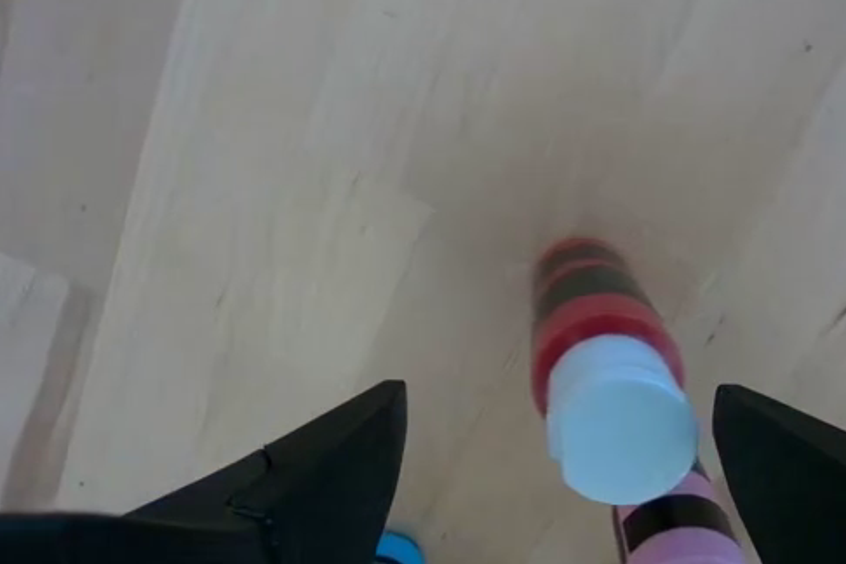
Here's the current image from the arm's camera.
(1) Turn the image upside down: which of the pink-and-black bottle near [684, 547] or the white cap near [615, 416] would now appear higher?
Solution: the pink-and-black bottle
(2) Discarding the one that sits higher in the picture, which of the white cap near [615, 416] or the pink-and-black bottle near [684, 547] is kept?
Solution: the pink-and-black bottle
